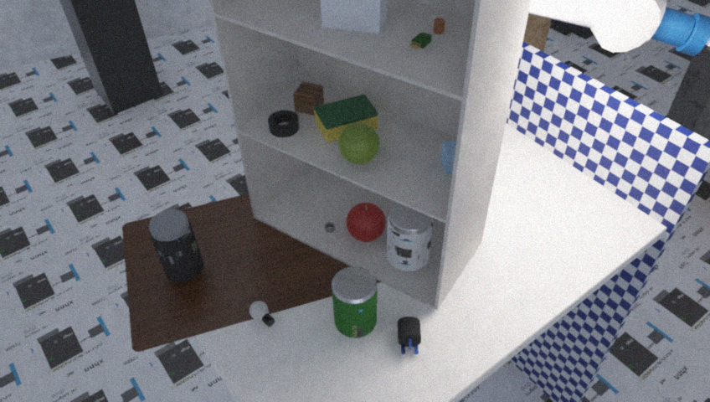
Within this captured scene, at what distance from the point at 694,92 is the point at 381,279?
156.5 centimetres

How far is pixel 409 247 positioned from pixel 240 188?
60.98 inches

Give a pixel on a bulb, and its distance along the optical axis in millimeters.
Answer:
[261,312], 1023 millimeters

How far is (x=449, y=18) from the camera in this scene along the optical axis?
86.4 cm

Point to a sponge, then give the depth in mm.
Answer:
[344, 115], 1016 mm

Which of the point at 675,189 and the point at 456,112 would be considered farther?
the point at 675,189

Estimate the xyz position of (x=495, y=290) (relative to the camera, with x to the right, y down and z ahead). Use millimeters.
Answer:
(255, 162, 1080)

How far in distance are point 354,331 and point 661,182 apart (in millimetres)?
657

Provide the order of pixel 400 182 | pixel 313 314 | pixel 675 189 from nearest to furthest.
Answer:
1. pixel 400 182
2. pixel 313 314
3. pixel 675 189

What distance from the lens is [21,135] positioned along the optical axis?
108.67 inches

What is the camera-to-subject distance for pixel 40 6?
3.020m

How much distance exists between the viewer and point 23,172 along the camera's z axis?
101.60 inches

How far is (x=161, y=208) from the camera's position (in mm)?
2408

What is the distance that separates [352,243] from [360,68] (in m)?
0.334

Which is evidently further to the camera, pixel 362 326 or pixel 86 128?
pixel 86 128

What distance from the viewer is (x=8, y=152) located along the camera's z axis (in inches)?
105.41

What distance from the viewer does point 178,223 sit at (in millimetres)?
1029

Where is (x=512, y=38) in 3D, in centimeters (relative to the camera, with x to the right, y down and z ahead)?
(21.1, -21.8, 79.6)

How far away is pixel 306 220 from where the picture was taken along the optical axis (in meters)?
1.200
